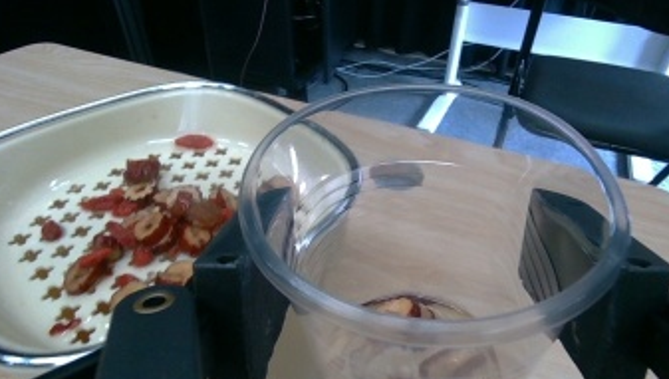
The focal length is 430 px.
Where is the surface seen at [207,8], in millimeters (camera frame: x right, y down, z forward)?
(-425, -609, 1504)

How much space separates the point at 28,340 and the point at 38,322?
13 mm

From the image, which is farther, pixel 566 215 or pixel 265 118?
pixel 265 118

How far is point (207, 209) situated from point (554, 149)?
13.0 cm

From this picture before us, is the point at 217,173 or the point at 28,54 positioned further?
the point at 28,54

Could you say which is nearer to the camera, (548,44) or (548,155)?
(548,155)

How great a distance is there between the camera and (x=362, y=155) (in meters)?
0.129

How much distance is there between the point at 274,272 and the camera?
0.227ft

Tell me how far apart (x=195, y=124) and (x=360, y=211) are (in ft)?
0.428

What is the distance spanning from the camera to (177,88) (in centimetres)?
23.3

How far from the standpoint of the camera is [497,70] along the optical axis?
197.7 cm

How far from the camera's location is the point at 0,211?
186mm

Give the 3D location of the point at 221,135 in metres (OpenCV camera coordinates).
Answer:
(-0.060, -0.028, 0.235)

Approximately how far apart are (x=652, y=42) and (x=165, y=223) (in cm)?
179.6

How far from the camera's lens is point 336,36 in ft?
5.633

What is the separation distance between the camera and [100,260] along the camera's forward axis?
0.160m

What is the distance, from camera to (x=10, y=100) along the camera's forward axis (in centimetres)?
49.5
